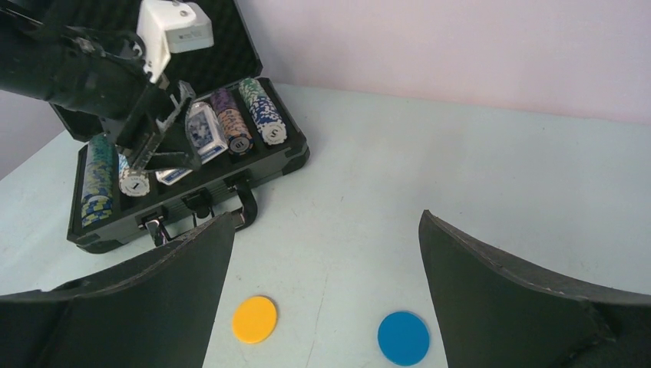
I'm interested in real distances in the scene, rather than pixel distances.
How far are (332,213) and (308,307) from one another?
0.414ft

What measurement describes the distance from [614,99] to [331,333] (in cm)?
48.9

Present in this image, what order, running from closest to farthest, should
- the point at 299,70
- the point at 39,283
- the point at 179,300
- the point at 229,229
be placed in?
1. the point at 179,300
2. the point at 229,229
3. the point at 39,283
4. the point at 299,70

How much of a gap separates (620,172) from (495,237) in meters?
0.19

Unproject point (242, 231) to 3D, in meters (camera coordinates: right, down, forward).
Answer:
(-0.114, 0.064, 0.443)

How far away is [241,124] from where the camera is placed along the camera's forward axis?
48.7cm

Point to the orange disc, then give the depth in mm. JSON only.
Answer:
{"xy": [255, 319], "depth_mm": 362}

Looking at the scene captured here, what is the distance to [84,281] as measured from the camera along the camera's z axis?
7.7 cm

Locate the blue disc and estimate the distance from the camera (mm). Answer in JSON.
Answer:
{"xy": [403, 337], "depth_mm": 326}

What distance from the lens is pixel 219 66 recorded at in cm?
57.8

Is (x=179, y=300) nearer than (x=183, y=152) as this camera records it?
Yes

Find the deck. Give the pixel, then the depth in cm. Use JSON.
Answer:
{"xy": [203, 126], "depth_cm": 41.4}

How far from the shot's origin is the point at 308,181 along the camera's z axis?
0.48m

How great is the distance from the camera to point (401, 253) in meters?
0.39

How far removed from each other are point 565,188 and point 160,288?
18.38 inches

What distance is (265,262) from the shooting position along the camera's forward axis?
0.41 meters

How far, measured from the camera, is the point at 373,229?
16.28 inches

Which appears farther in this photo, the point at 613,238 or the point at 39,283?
the point at 39,283

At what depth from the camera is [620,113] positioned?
46.0 cm

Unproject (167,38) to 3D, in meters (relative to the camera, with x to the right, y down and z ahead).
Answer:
(-0.140, -0.127, 0.286)
